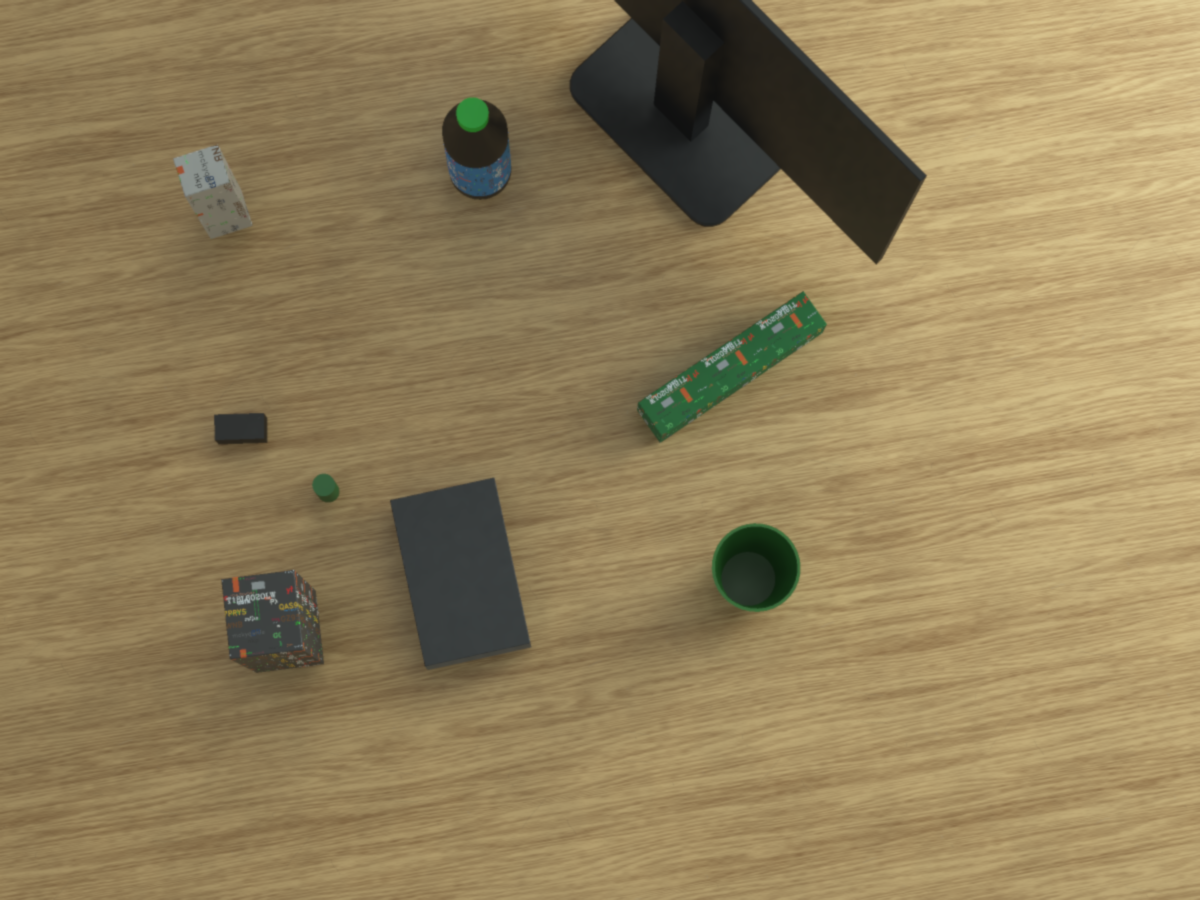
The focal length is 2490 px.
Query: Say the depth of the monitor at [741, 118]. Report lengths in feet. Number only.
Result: 8.0
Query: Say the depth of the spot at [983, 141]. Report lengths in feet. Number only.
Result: 8.4
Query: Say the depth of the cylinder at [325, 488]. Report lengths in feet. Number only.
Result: 8.0
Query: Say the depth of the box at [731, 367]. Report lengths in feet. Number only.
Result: 8.1
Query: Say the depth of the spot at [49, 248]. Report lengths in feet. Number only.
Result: 8.3
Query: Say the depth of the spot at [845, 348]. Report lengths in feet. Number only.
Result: 8.3
